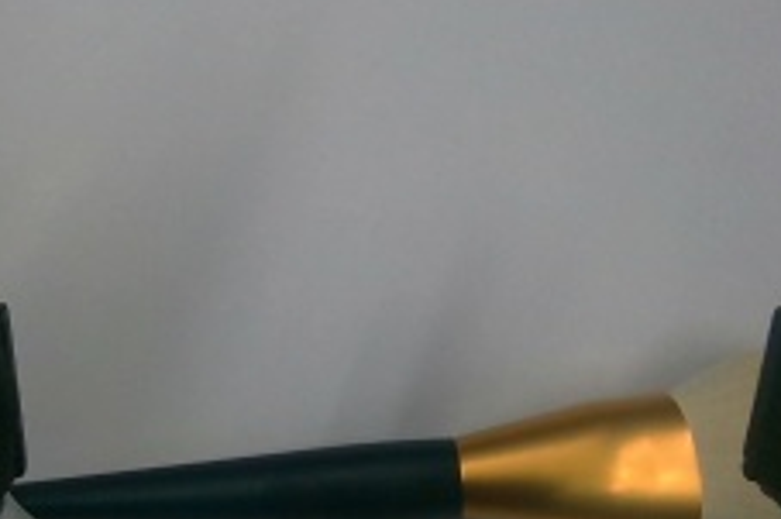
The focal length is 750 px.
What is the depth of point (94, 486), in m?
0.17
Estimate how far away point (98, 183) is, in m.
0.20
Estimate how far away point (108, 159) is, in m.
0.20
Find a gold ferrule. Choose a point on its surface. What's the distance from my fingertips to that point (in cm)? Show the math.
Where the fingertips would meet: at (380, 331), depth ≈ 11.4 cm
Gold ferrule: at (586, 469), depth ≈ 15.0 cm
Ahead = object depth - fingertip depth = 15.0 - 11.4 = 3.6 cm
Right of the fingertips ≈ 4.5 cm
Down from the fingertips ≈ 3.0 cm
Total distance = √(ahead² + right² + down²) = √(3.6² + 4.5² + 3.0²) = 6.5 cm
